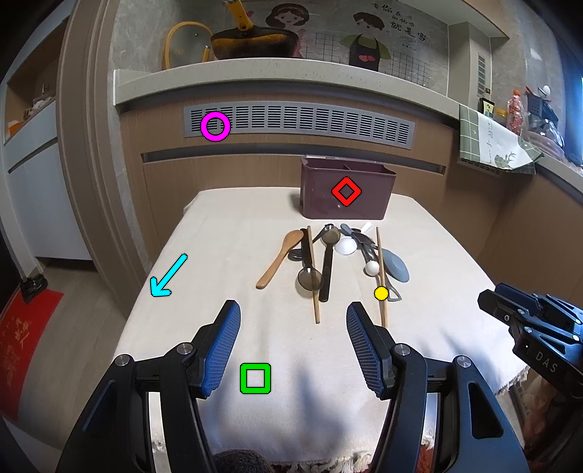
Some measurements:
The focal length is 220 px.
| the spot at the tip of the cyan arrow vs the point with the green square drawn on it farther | spot at the tip of the cyan arrow |
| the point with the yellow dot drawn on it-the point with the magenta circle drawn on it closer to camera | point with the yellow dot drawn on it |
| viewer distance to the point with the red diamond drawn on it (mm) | 404 |
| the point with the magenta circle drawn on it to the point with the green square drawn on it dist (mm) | 515 |
